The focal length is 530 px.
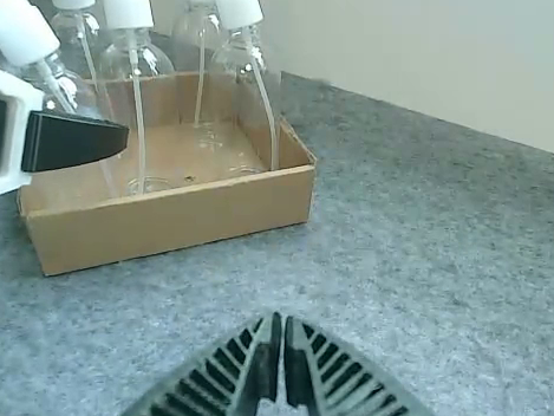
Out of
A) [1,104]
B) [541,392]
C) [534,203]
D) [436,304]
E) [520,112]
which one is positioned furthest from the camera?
[520,112]

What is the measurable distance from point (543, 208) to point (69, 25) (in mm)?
325

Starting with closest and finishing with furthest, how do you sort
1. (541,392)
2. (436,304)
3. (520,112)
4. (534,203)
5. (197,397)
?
(197,397) → (541,392) → (436,304) → (534,203) → (520,112)

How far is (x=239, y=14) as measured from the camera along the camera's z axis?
11.48 inches

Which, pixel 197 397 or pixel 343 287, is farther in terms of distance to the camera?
pixel 343 287

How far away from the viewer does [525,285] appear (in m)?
0.295

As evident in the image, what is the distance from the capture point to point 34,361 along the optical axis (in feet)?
0.808

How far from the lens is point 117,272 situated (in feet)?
0.960

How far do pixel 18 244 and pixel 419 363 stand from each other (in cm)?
22.6

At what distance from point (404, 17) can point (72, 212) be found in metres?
0.304

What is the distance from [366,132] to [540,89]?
0.137 meters

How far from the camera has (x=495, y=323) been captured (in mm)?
272

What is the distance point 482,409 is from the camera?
9.07 inches

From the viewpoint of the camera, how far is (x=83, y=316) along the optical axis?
268 millimetres

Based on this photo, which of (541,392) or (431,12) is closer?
(541,392)

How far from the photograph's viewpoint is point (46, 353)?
0.250 meters

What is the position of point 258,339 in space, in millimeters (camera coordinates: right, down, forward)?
(-4, 30, 121)

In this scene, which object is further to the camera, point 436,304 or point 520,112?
point 520,112

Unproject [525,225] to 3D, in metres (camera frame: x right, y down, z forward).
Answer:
(0.164, 0.011, 0.341)

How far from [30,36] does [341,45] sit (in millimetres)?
299

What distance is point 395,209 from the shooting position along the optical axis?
349mm

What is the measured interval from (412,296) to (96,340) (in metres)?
0.162

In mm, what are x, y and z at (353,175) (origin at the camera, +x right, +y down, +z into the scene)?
(55, -23, 380)
